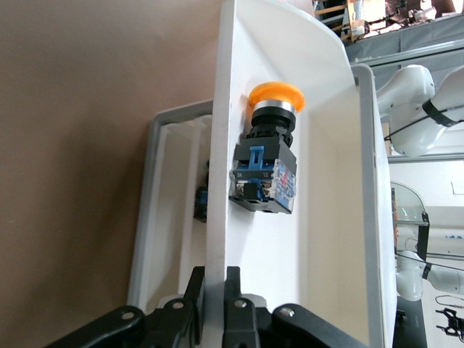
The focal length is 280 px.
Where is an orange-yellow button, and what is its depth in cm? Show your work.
Location: (279, 90)
Edges: (250, 92), (304, 98)
Apparent span = √((304 - 250)² + (98 - 92)²) = 54 px
True span ≈ 4.1 cm
Distance from the camera = focal length × true span / apparent span = 280 × 4.1 / 54 = 21.3 cm
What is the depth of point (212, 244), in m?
0.145
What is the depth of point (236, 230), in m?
0.191
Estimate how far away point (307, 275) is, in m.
0.278
